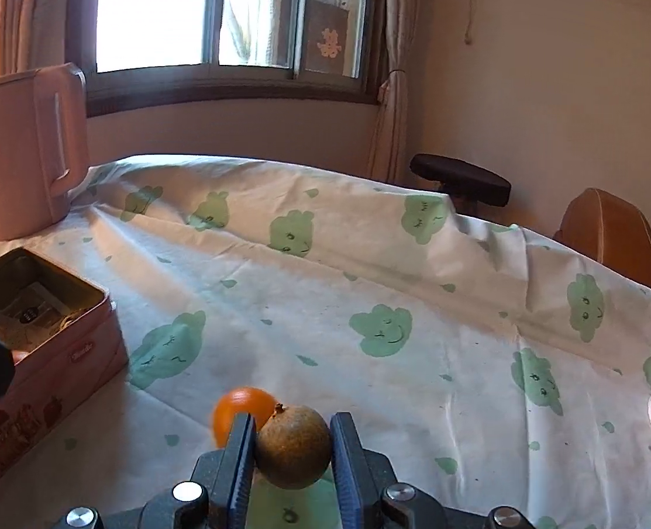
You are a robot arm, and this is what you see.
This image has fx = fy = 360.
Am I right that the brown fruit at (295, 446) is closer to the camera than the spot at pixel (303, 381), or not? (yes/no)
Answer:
yes
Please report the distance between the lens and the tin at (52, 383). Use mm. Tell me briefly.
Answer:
The tin at (52, 383) lies at roughly 136 mm from the camera.
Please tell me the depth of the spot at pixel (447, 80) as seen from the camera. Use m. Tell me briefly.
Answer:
Measured from the camera, the spot at pixel (447, 80) is 2.095 m away.
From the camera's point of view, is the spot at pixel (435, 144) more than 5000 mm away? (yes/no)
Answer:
no
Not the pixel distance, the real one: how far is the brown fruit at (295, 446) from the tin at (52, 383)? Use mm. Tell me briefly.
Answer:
Straight-line distance, the brown fruit at (295, 446) to the tin at (52, 383): 136 mm.
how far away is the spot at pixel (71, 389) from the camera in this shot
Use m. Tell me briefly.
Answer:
Measured from the camera, the spot at pixel (71, 389) is 0.148 m away.
